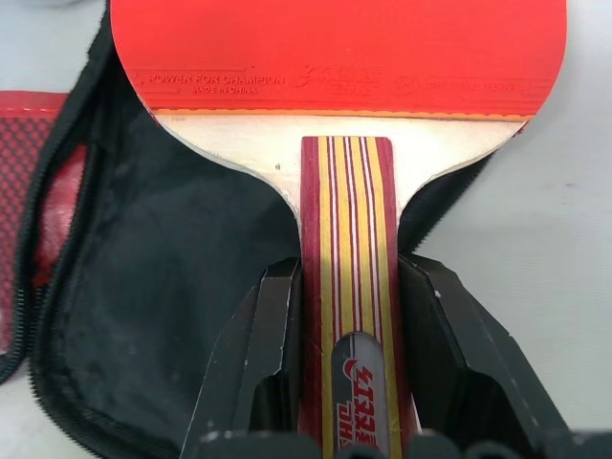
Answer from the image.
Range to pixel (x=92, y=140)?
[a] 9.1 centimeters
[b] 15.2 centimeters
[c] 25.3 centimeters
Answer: b
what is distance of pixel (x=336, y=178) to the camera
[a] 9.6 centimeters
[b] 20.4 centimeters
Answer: a
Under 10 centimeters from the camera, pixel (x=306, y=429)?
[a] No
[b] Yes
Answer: b
